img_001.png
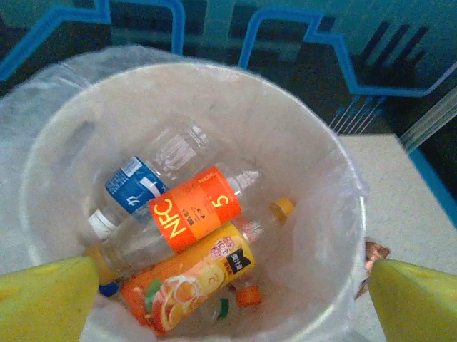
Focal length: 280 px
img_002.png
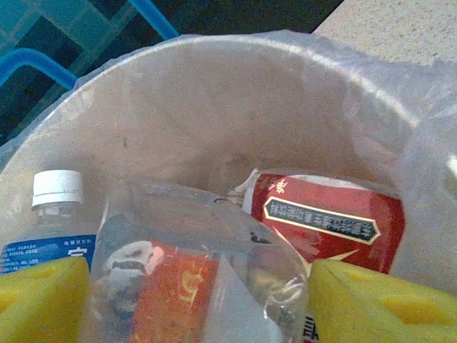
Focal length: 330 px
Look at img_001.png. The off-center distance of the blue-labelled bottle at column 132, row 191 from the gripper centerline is 10.2 cm to the left.
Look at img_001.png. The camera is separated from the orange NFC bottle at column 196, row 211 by 25.6 cm.
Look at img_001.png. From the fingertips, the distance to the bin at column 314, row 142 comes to 21.5 cm.
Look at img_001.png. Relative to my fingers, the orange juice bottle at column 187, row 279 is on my left.
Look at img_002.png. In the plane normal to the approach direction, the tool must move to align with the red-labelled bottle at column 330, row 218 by 4.4 cm to the right and 0.4 cm up.
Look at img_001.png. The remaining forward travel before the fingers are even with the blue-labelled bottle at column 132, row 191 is 17.3 cm.
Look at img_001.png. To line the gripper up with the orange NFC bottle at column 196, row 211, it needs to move 3.3 cm to the left.
